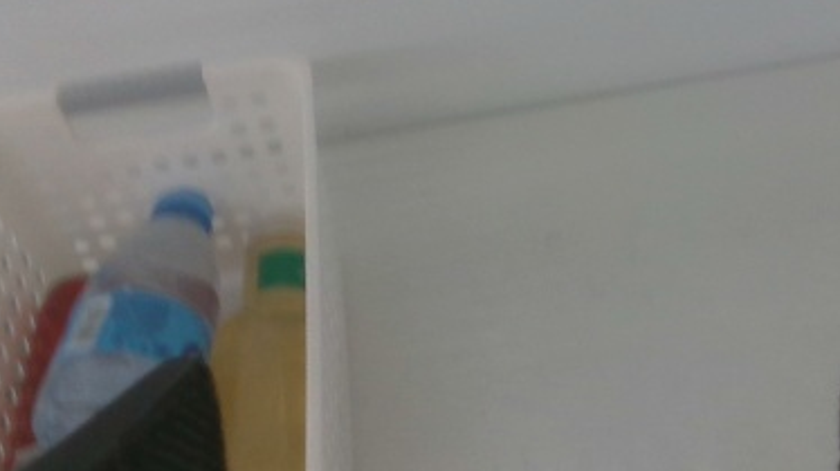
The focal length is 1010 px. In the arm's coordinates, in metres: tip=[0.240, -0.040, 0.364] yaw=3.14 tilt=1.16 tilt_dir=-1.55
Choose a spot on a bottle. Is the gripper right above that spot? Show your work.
Bottle: pixel (147, 310)
Going straight down, the gripper lands: below the picture
Gap right in the picture: about -0.181 m
Gap up in the picture: about 0.214 m
Picture right, in the arm's axes = (cos(yaw), sin(yaw)) = (cos(3.14), sin(3.14)) = (-1.000, 0.002)
Picture up, in the arm's axes = (-sin(yaw), cos(yaw)) = (-0.002, -1.000)
Move = gap right * picture right + gap up * picture up = -0.181 * (-1.000, 0.002) + 0.214 * (-0.002, -1.000) = (0.181, -0.214) m
New position = tip + move = (0.240, -0.040) + (0.181, -0.214) = (0.421, -0.254) m
Distance to move = sqrt(0.181^2 + (-0.214)^2) = 0.280 m
Lined up (within 0.02 m)? 0.280 >= 0.02, so no
